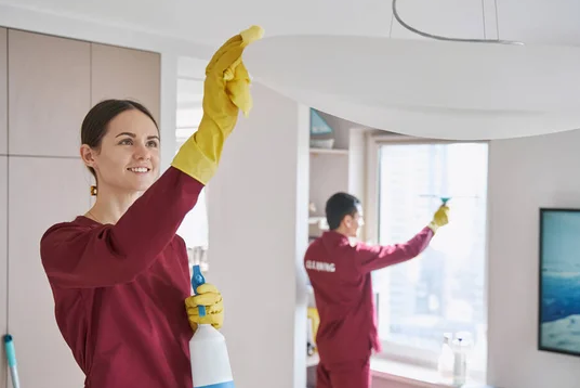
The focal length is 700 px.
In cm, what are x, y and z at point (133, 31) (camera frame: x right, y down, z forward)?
(-71, -74, 321)

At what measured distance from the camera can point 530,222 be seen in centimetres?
368

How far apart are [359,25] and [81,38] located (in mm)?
1182

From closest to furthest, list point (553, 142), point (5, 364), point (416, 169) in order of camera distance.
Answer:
point (5, 364) < point (553, 142) < point (416, 169)

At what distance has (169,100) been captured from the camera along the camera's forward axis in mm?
3406

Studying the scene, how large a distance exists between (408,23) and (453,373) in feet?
6.92

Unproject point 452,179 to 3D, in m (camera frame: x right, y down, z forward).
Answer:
(1.00, -0.09, 4.31)

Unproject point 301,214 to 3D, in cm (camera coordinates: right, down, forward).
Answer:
(6, 11, 379)

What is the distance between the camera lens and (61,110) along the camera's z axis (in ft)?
9.72

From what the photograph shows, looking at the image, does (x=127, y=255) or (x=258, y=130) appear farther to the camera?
(x=258, y=130)

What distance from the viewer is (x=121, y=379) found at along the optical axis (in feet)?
5.00

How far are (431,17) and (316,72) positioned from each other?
182 centimetres

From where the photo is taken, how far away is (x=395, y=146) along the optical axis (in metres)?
4.61

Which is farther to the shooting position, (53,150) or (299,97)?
(53,150)

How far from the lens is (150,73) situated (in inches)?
130

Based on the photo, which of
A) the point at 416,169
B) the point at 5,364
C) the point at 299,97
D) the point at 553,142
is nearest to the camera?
the point at 299,97

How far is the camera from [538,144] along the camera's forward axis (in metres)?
3.67

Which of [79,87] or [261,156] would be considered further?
[261,156]

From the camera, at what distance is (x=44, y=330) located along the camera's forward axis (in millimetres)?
2911

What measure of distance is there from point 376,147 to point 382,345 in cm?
131

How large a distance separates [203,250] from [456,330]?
6.70ft

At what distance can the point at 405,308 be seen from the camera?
455 centimetres

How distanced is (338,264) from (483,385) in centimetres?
101
